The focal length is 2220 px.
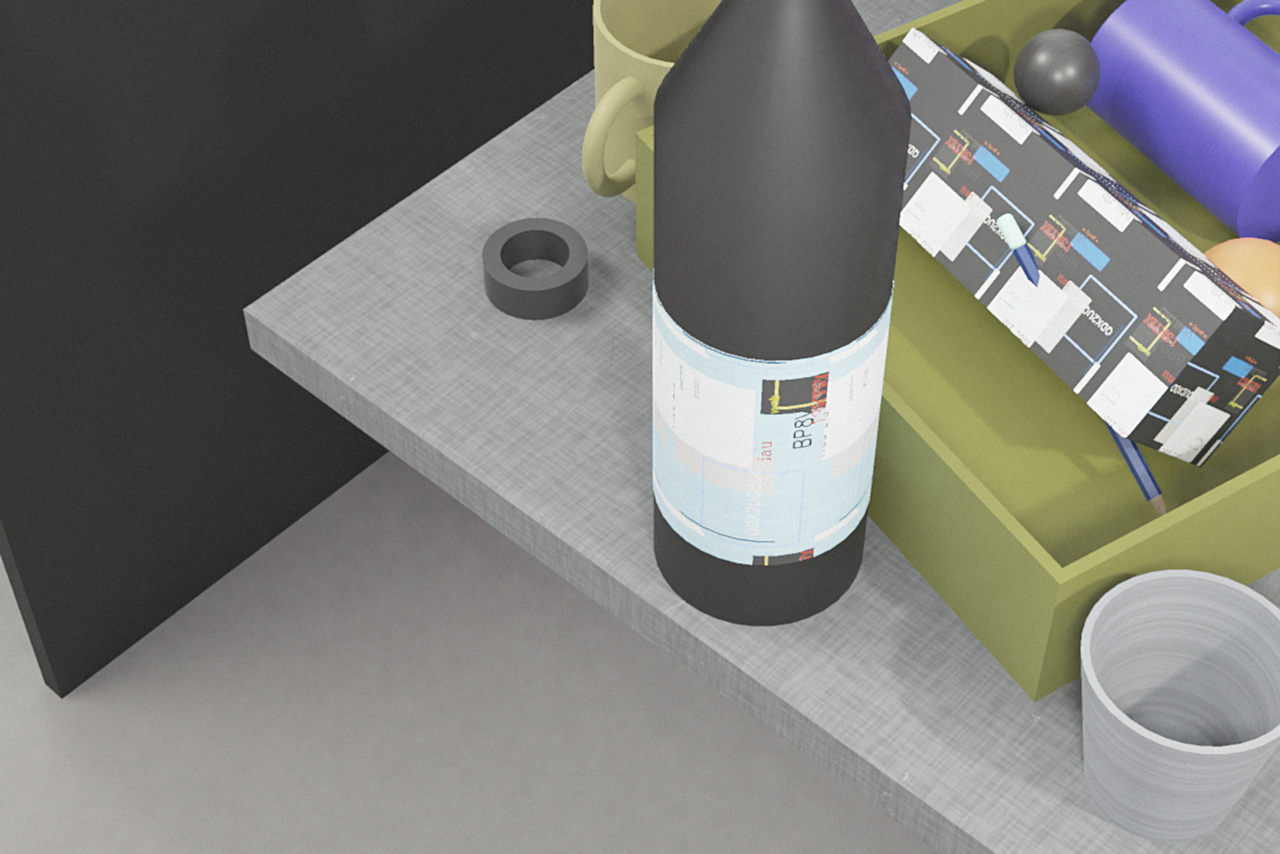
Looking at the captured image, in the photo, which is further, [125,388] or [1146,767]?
[125,388]

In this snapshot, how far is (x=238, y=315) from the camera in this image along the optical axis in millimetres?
1536

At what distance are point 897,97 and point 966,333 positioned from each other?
277 mm

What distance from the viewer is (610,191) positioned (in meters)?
1.033

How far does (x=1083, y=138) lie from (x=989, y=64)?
60mm

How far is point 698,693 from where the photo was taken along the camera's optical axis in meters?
1.609

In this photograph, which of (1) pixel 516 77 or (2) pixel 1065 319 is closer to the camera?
(2) pixel 1065 319

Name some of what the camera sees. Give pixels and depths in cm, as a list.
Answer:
- cup (1181, 690): 85.1 cm
- box (1092, 257): 91.6 cm

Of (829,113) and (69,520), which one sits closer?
(829,113)

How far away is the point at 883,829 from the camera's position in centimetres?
153.2

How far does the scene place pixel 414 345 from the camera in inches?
39.59

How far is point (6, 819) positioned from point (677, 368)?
2.978 feet

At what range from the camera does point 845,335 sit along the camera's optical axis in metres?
0.783

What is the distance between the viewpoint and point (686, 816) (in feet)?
5.051

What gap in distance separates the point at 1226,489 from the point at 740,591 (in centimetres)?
19.2

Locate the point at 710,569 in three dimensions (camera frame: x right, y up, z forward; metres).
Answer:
(0.028, -0.056, 0.879)

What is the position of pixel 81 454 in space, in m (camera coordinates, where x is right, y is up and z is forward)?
(-0.374, -0.018, 1.485)

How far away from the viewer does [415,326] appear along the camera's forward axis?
3.325 ft
